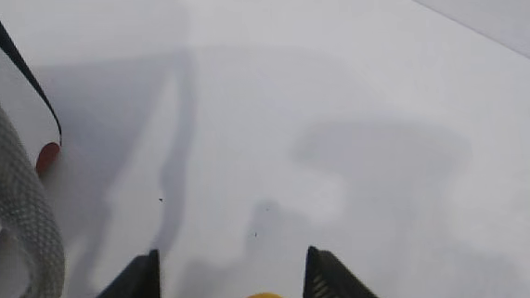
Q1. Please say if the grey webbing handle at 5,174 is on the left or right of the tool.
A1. Left

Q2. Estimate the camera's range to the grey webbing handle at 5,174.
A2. About 0.133 m

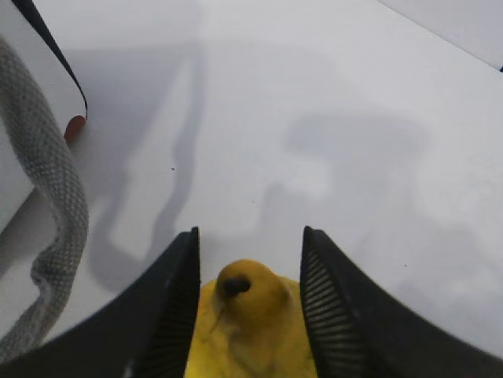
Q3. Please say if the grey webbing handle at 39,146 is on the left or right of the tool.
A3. Left

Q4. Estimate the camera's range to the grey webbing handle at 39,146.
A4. About 0.130 m

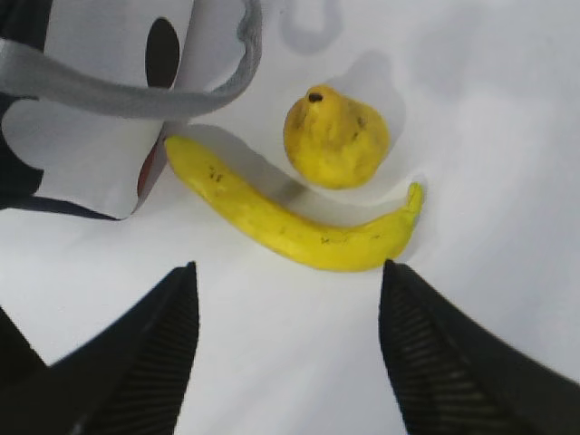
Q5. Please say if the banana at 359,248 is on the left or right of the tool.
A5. Right

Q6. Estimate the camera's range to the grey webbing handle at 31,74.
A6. About 0.165 m

